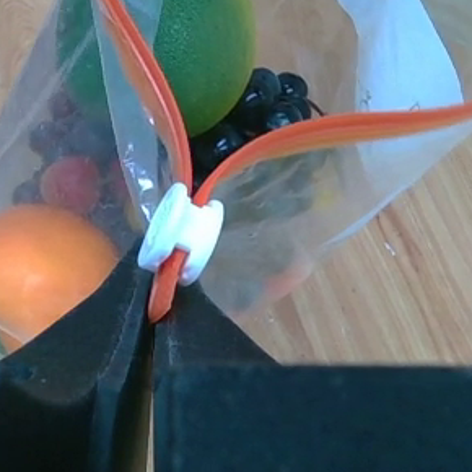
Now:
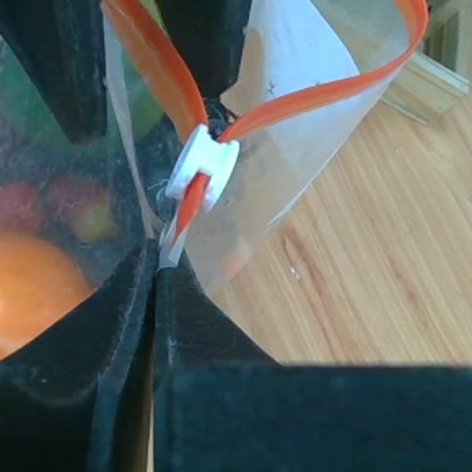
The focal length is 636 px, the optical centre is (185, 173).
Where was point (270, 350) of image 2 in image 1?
[363, 331]
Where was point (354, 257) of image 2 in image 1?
[455, 232]
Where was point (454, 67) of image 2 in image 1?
out of view
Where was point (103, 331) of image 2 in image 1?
on the gripper
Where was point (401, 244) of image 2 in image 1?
out of view
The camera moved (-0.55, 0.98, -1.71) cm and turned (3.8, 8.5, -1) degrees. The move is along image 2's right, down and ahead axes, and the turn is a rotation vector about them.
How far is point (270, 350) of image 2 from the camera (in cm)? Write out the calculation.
In image 1: (363, 331)
Lens distortion: small
Without the rotation = (363, 331) rotated by (-3.8, -8.5, 1) degrees = (264, 374)
Shift in y = 374 − 350 = 24 px
Pixels from centre = 374 − 173 = 201 px
Depth = (focal length × move down − pixels from centre × move ahead) ÷ shift = (636 × 0.98 − 201 × (-1.71)) ÷ 24 = (623.28 − (-343.71)) ÷ 24 = 966.99 ÷ 24 = 40.3 cm
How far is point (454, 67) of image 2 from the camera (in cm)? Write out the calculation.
In image 1: out of view, so can't triangulate
Estimated depth ≈ 52.8 cm
